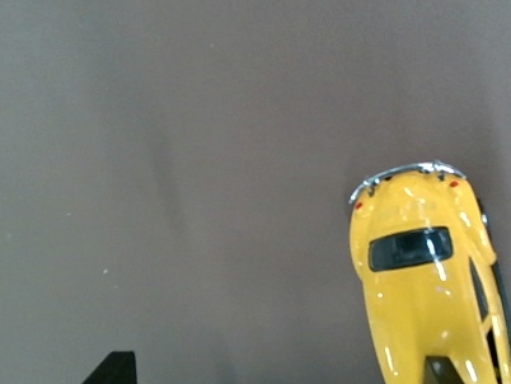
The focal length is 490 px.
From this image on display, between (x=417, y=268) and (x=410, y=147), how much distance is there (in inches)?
1.81

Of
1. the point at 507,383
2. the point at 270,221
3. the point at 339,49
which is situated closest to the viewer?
the point at 507,383

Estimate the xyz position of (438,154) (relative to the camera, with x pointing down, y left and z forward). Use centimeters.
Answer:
(-1.3, -6.4, 16.5)

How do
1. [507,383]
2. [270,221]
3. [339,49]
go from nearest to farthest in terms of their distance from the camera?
[507,383] → [339,49] → [270,221]

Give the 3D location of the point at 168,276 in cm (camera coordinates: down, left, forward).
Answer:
(3.8, 3.8, 22.7)

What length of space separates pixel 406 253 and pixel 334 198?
0.043m

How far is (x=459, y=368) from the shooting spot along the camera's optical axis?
0.470 ft

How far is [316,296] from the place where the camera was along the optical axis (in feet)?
0.643

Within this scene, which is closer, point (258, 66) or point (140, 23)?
point (258, 66)

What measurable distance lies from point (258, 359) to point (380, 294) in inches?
3.18

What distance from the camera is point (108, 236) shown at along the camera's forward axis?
238mm

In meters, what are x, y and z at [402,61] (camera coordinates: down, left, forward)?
(-0.045, -0.051, 0.165)

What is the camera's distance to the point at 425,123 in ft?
0.543

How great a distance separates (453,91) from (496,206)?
0.042 metres

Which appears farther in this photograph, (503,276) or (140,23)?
(140,23)

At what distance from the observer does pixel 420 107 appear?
0.165 m

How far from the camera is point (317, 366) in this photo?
201mm

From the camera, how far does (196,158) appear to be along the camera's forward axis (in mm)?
209

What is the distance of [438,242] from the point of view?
0.146m

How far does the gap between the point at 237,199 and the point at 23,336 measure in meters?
0.154

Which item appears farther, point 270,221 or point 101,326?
point 101,326

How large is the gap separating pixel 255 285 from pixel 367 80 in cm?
9.5

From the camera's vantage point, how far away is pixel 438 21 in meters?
0.158
